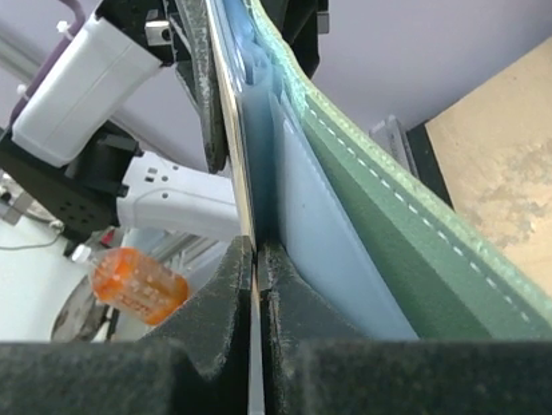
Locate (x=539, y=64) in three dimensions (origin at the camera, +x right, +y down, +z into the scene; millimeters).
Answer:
(316, -171, 630)

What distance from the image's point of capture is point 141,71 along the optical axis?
14.05 inches

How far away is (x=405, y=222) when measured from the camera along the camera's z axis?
0.099 metres

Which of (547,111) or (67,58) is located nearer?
(67,58)

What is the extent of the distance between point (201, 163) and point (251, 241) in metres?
0.721

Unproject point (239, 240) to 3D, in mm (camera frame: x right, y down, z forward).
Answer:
(-10, 8, 138)

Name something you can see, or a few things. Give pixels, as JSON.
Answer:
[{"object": "credit card", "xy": [249, 209]}]

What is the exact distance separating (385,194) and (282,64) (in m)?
0.041

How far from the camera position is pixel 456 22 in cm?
67.1

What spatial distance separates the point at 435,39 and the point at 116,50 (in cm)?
48.3

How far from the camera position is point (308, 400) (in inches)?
1.35

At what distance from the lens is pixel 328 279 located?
0.390ft

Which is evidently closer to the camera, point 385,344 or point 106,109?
point 385,344

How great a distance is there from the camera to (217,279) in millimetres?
109

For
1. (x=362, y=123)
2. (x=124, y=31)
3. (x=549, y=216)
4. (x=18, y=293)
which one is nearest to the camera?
(x=124, y=31)

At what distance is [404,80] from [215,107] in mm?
623

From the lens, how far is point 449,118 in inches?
27.53

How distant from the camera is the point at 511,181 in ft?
1.876
